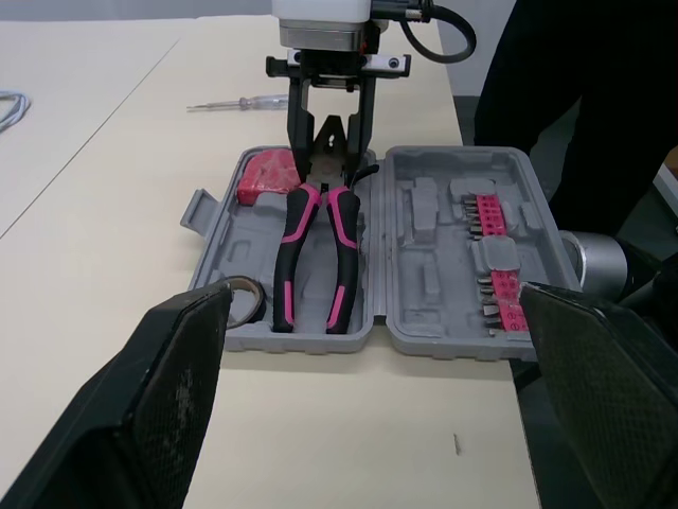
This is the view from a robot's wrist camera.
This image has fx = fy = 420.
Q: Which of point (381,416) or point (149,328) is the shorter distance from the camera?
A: Point (149,328).
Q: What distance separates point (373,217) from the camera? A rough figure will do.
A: About 0.31 meters.
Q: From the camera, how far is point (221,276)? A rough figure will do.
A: About 0.29 meters.
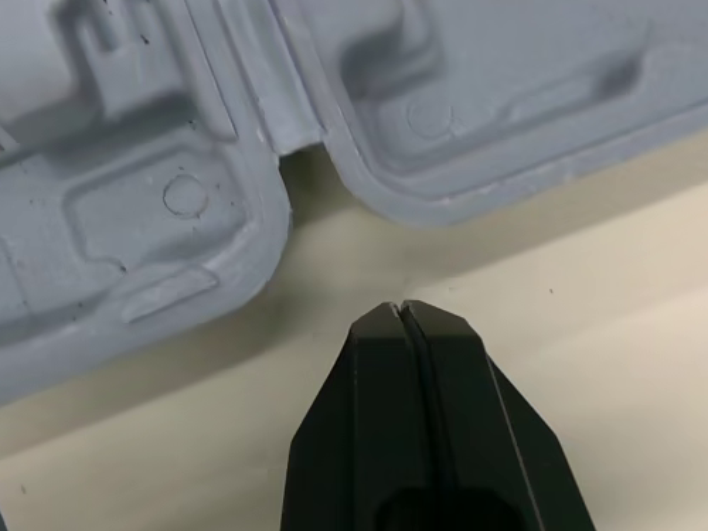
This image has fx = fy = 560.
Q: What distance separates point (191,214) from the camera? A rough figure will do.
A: About 0.10 meters.
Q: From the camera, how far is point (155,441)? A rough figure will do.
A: About 0.10 meters.
